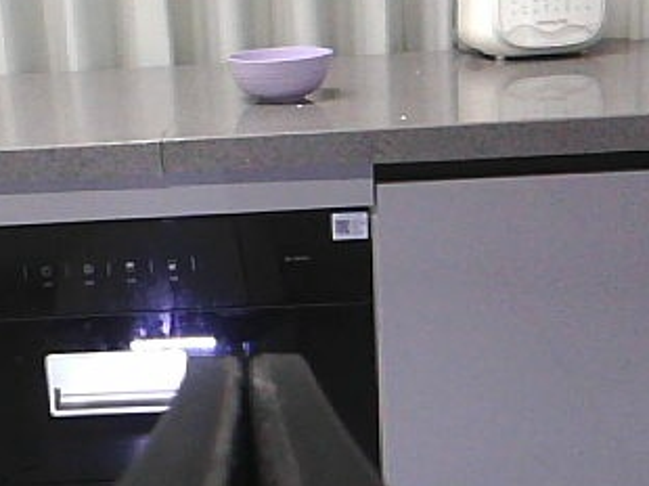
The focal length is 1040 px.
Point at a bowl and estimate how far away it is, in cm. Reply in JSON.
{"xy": [283, 74], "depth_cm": 124.8}
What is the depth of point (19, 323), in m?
1.176
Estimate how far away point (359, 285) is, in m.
1.152
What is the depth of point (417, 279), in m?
1.144
